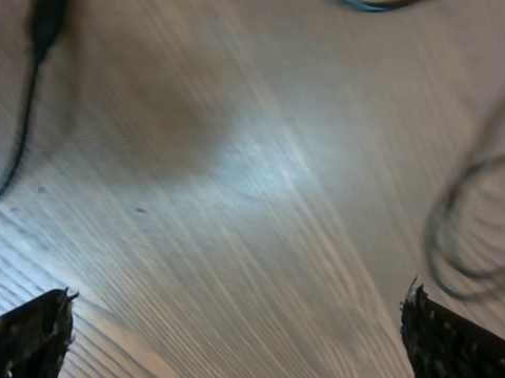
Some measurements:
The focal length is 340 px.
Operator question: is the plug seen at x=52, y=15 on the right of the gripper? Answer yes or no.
No.

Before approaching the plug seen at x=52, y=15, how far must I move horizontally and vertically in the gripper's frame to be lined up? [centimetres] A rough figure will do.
9 left / 8 up

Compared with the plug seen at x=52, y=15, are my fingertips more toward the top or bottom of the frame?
Bottom.

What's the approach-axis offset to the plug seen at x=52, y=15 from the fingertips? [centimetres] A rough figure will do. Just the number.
12

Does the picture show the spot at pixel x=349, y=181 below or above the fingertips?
Above.

